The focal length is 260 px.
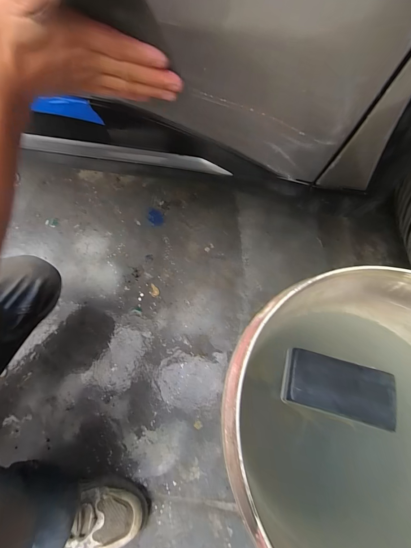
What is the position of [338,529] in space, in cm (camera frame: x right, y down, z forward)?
(15.2, 29.1, 29.8)

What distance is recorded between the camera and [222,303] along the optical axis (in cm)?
65.0

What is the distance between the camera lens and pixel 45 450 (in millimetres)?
522

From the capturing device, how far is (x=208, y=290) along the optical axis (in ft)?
2.185

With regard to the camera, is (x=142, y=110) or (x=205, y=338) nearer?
(x=142, y=110)

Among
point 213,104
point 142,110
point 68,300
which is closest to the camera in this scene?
point 213,104

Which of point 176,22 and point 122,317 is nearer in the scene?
point 176,22

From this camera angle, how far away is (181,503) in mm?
488

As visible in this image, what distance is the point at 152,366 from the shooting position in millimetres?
590

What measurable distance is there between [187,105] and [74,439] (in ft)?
2.052

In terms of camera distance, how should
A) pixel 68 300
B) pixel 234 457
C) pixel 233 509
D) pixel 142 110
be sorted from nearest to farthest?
1. pixel 234 457
2. pixel 142 110
3. pixel 233 509
4. pixel 68 300

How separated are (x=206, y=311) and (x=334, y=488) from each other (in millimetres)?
394

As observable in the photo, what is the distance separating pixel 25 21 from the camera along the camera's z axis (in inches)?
8.28

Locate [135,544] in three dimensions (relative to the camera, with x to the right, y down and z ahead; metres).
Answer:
(-0.125, 0.483, 0.467)

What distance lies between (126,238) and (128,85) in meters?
0.498

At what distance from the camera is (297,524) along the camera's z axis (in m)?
0.305

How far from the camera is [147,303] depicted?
0.657 m

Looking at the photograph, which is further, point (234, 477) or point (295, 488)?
point (295, 488)

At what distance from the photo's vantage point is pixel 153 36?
9.32 inches

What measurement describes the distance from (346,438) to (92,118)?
0.582m

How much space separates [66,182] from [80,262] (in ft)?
1.036

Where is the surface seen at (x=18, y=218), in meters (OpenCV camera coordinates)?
(-0.557, -0.164, 0.781)

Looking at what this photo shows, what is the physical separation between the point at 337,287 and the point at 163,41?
0.311 metres
